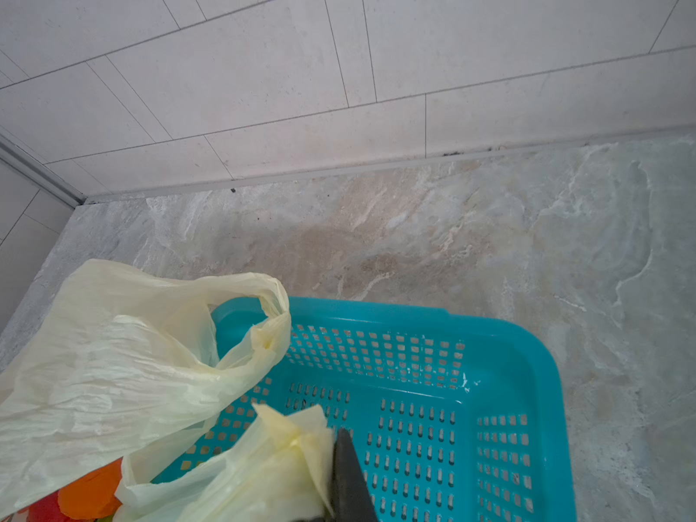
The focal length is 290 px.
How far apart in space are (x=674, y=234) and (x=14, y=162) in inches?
38.71

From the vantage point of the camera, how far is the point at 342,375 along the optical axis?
0.295 m

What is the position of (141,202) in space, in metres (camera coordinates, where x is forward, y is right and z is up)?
(0.549, -0.399, 0.104)

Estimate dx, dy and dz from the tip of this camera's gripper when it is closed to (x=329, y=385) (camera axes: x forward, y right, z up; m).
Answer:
(0.207, -0.015, -0.066)

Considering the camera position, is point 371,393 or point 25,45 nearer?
point 371,393

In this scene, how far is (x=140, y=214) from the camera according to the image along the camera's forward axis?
0.533m

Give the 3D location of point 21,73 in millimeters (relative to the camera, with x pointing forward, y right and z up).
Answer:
(402, -459, 248)

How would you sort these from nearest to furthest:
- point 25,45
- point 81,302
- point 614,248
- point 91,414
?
1. point 91,414
2. point 81,302
3. point 614,248
4. point 25,45

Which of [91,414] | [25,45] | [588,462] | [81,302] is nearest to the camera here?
[91,414]

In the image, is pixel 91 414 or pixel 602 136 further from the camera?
pixel 602 136

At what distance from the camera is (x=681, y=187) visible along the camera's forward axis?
1.052 feet

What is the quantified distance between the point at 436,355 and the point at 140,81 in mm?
486

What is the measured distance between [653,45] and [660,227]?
0.548 ft

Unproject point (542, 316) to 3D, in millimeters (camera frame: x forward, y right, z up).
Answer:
(289, 186, -51)

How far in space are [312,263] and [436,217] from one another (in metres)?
0.167

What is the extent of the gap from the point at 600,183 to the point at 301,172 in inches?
14.99

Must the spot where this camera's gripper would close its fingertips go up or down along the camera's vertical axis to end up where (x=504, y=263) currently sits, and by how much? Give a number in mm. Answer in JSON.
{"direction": "up", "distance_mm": 51}

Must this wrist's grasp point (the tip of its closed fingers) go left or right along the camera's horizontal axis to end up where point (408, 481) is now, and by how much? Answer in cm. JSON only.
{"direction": "right", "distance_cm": 5.7}

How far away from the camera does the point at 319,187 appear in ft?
1.467

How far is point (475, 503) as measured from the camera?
8.83 inches

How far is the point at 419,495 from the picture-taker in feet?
0.787

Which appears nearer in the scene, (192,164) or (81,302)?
(81,302)

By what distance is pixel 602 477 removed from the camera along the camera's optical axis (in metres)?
0.225

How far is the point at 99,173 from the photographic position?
55.3cm

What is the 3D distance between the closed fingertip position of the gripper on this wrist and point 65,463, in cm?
15.4

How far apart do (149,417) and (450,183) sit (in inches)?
15.09

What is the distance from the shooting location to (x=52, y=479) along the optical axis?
134 mm
